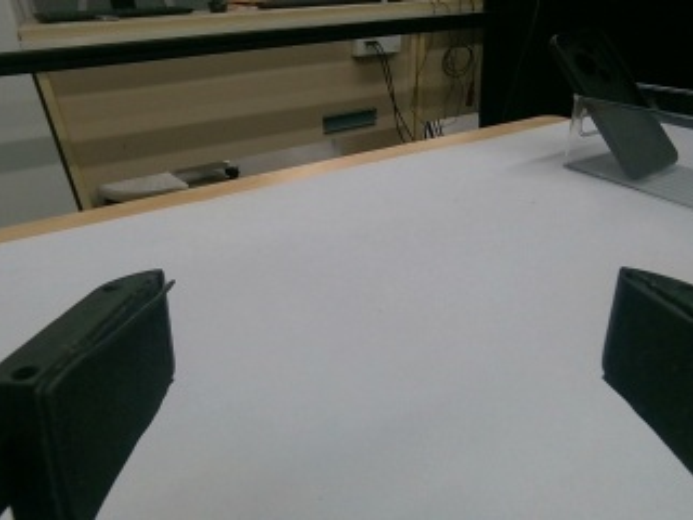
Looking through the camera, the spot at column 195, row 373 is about 24.9 cm away.
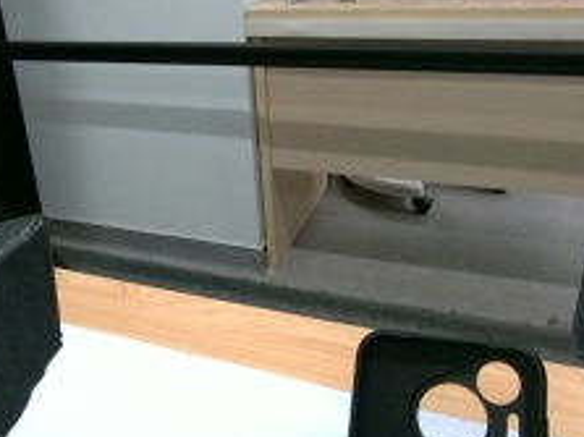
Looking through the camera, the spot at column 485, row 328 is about 143.0 cm away.
